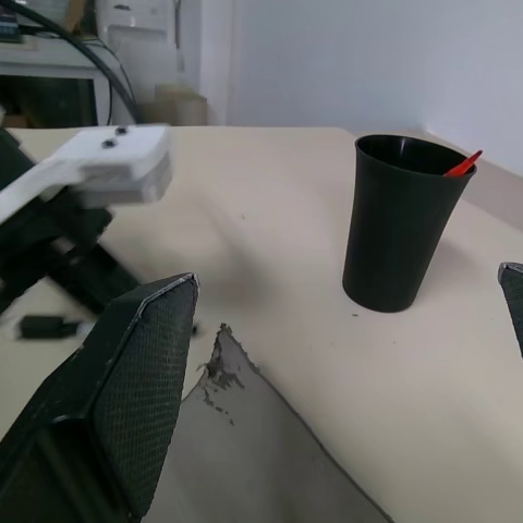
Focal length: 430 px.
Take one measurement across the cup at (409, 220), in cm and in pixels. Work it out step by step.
Physical span: about 12.6 cm
Edge pixels: (401, 310), (417, 140)
Apparent span = sqrt((417 - 401)^2 + (310 - 140)^2) = 171 px
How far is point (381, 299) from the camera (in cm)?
31.9
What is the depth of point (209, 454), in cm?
20.6
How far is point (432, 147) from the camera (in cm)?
30.6
